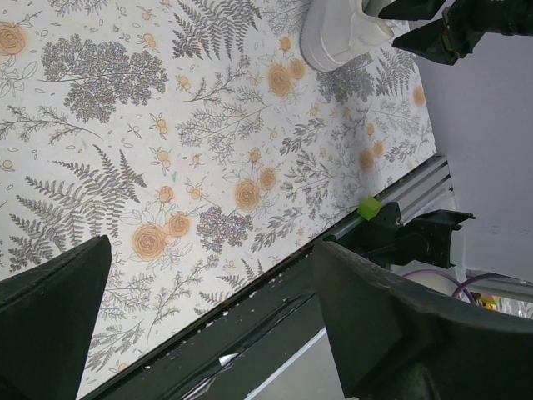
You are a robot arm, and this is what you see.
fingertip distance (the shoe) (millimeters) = 439
